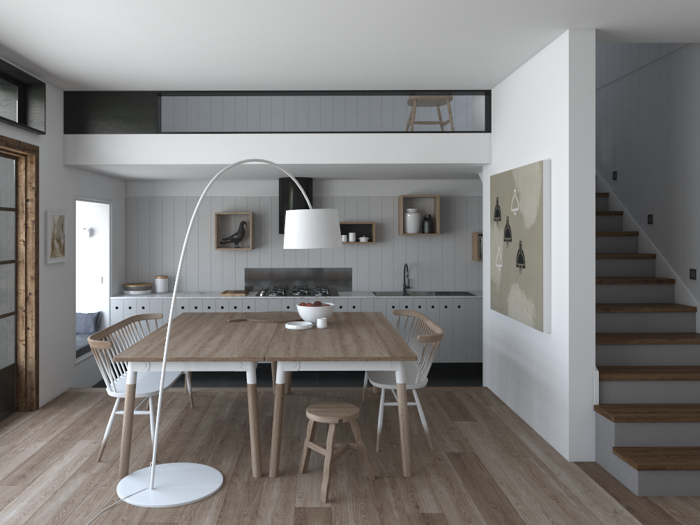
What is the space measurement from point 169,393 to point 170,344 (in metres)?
1.76

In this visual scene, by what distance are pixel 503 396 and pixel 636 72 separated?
10.2 ft

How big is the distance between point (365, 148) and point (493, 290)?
5.77 feet

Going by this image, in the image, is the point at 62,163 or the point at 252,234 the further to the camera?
the point at 252,234

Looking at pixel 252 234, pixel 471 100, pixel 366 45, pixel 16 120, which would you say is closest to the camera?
pixel 366 45

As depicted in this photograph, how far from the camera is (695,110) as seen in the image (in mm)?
4760

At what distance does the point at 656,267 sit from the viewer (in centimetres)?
532

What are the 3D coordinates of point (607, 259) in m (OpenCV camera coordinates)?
(2.16, -0.03, 5.31)

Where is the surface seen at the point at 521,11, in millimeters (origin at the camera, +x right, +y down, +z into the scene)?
(1030, -1517, 3713)

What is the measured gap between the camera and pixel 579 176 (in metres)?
4.12

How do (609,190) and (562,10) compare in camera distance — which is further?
(609,190)

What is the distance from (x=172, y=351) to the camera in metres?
3.95

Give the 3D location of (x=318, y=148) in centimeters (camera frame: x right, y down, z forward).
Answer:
(-30, -108, 576)

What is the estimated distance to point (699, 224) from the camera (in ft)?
15.6

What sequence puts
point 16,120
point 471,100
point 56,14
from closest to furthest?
point 56,14
point 16,120
point 471,100

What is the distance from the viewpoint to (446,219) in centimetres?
778

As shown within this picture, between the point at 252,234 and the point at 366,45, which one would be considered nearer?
the point at 366,45

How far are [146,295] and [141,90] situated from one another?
259 centimetres

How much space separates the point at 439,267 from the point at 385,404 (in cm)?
368

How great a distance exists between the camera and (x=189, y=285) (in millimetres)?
7643

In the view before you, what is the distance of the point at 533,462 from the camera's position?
419 cm

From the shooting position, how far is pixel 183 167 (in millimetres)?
6023

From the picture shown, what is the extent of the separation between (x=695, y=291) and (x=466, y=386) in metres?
2.55
